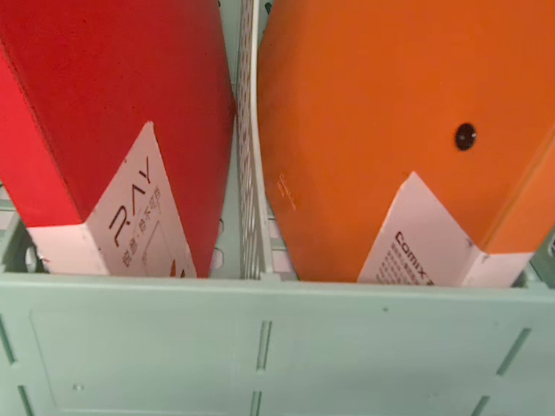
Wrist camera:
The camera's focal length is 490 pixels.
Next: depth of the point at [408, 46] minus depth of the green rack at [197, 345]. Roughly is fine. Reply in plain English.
Depth-wise, the point at [408, 46] exceeds the green rack at [197, 345] by 30mm.
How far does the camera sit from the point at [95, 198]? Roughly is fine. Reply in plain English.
The range from the camera to the point at [95, 198] is 149mm.
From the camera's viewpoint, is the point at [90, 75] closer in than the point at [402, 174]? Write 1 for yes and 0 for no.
1
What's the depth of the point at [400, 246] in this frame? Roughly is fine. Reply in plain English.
The point at [400, 246] sits 189mm from the camera.
